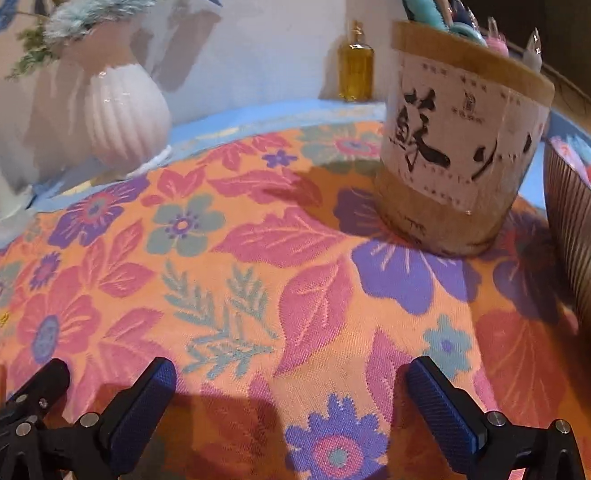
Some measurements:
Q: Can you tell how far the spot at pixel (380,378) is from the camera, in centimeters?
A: approx. 10.2 cm
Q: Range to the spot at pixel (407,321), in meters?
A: approx. 0.120 m
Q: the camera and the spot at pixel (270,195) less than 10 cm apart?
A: no
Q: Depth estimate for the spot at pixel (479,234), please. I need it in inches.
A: approx. 5.2 in
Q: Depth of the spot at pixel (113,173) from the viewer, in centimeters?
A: approx. 27.4 cm
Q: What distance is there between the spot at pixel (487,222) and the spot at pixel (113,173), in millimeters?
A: approx. 361 mm
